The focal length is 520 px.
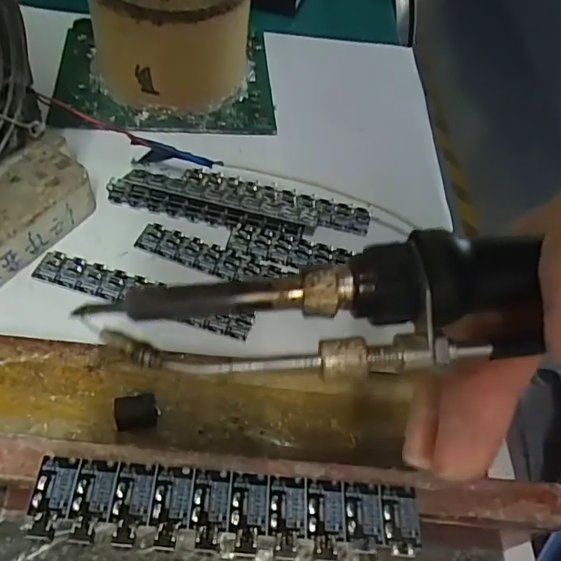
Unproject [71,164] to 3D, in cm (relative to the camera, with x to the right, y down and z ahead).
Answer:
(-10.6, -5.8, 26.5)

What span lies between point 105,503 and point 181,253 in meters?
0.151

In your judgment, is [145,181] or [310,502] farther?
[145,181]

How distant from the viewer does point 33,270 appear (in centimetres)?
24.7

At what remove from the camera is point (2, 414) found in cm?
19.1

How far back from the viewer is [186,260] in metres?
0.265

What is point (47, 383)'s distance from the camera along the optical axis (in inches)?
7.92

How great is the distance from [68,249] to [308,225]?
4.97 inches

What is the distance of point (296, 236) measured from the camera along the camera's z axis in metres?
0.283

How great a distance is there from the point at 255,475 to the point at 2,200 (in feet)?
0.604

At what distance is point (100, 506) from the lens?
0.442ft

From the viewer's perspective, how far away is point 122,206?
0.285m

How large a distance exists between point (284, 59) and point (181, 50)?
129 millimetres

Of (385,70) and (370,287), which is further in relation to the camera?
(385,70)

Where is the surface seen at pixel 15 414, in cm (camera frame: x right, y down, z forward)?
(-10.2, 5.2, 19.2)

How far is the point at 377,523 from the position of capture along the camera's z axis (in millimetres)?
143

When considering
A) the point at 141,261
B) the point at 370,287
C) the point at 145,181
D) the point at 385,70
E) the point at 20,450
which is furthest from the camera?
the point at 385,70

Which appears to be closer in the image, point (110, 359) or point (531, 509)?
point (531, 509)

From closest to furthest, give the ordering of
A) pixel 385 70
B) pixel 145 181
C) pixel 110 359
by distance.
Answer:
pixel 110 359 < pixel 145 181 < pixel 385 70

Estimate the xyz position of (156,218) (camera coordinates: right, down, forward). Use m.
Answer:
(-0.067, -0.033, 0.282)

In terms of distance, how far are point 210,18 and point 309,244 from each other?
136 millimetres

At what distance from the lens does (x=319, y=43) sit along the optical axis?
414mm
